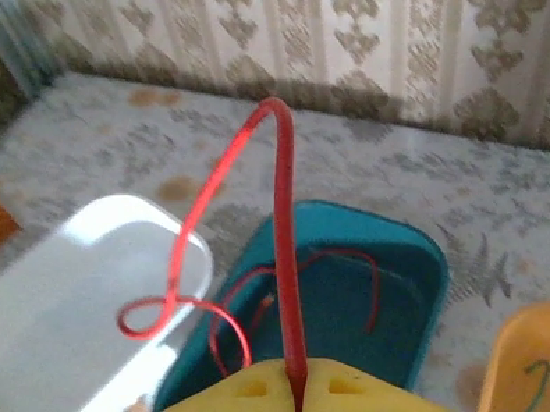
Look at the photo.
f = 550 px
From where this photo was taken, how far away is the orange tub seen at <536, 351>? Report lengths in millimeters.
417 millimeters
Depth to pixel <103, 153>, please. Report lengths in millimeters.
662 millimeters
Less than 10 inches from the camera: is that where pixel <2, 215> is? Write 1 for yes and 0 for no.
0
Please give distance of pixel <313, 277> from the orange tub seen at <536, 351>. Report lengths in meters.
0.193 meters
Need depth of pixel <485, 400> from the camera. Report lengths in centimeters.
35.4 centimeters
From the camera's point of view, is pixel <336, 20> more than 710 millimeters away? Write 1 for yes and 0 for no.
0
